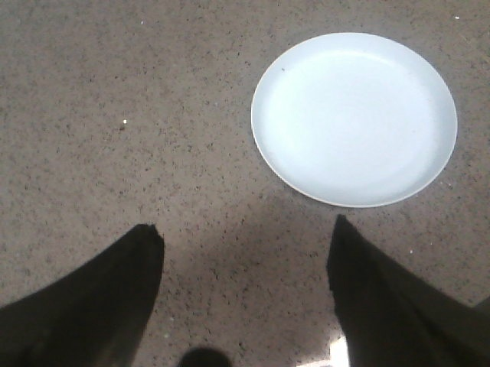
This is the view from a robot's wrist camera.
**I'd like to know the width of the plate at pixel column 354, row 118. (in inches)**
It's about 7.1 in across.

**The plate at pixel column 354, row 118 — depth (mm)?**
Its depth is about 360 mm.

